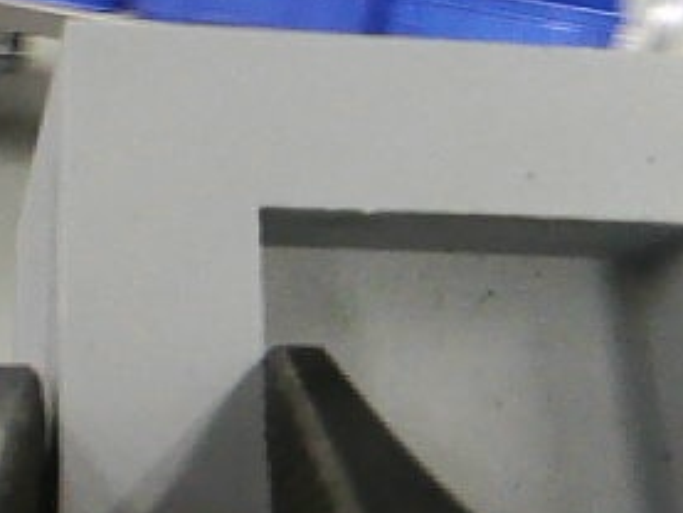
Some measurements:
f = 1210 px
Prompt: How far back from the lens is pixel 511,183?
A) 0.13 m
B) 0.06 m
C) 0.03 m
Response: A)

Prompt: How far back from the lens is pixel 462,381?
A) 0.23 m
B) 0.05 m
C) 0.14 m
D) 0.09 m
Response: C)

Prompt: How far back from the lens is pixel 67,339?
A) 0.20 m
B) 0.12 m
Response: B)

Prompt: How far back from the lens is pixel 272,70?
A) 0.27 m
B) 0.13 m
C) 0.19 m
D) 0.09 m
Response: B)

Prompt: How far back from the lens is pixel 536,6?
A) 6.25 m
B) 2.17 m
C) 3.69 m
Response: B)

